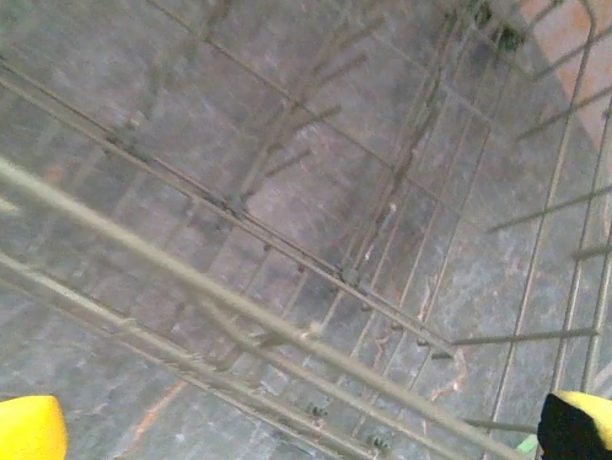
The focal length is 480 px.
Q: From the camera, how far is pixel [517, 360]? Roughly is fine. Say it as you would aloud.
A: four hundred fifty-one millimetres
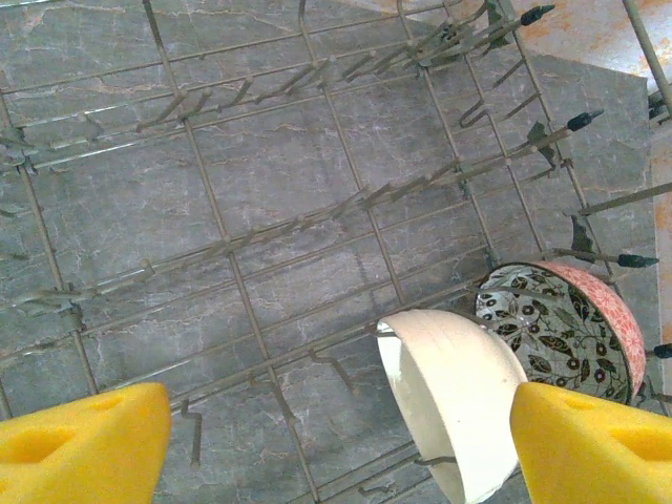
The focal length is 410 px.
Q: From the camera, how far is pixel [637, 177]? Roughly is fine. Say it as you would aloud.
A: four hundred twenty-eight millimetres
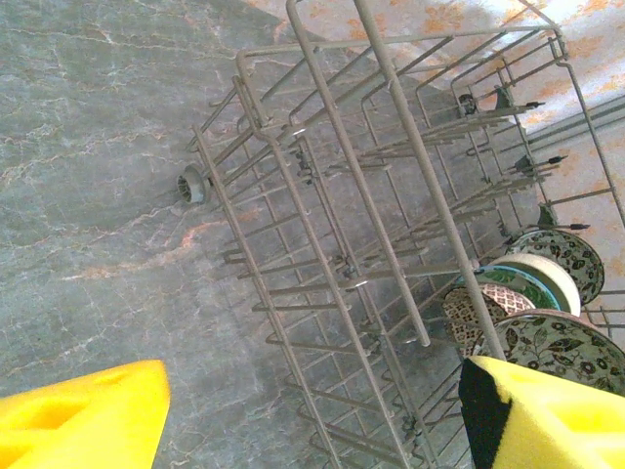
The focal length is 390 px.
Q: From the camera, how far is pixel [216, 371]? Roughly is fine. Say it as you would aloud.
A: three hundred thirty-two millimetres
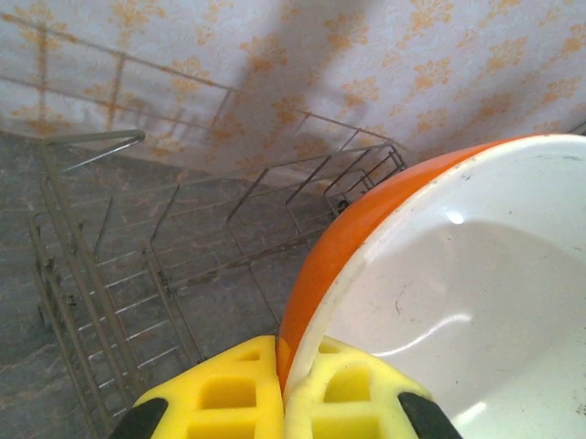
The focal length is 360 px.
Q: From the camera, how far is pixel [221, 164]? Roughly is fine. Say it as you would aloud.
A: five hundred sixty-three millimetres
